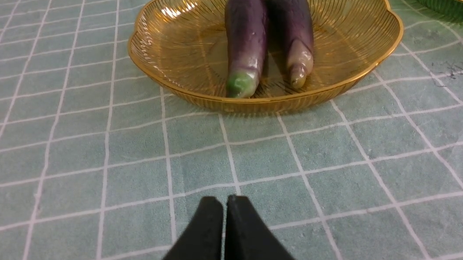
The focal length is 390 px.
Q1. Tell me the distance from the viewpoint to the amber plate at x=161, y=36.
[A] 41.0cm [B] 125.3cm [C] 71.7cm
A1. [A]

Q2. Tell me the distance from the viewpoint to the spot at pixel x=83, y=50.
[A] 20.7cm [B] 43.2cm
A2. [B]

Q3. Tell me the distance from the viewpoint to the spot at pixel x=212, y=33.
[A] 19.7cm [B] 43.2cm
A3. [B]

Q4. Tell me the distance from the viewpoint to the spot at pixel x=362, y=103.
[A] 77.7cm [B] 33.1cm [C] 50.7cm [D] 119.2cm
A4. [B]

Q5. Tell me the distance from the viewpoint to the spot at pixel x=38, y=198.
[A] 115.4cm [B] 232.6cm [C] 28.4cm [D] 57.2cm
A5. [C]

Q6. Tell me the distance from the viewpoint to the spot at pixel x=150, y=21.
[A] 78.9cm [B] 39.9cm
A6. [B]

